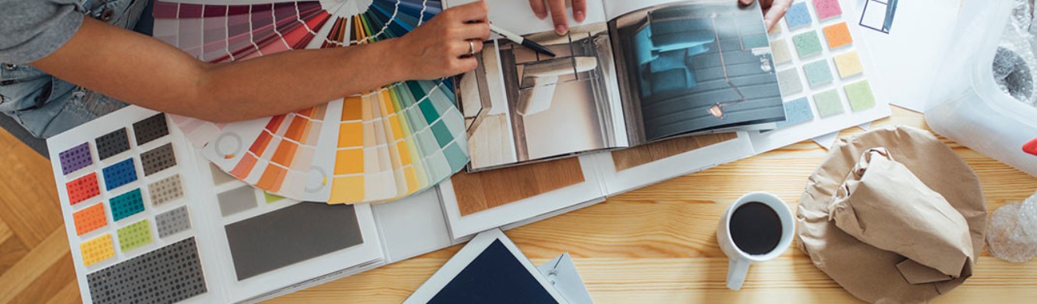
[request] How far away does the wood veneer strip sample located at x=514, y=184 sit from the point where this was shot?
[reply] Approx. 100.2 cm.
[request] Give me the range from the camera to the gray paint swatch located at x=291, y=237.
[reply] Approx. 97.6 cm.
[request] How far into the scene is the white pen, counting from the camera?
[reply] Approx. 99.4 cm.
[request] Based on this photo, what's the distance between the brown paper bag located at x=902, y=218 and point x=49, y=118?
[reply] Approx. 104.9 cm.
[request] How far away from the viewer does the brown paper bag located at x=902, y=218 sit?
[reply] Approx. 92.9 cm.
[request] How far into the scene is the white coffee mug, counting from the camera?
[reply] Approx. 92.6 cm.
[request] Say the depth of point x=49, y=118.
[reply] Approx. 103.6 cm.
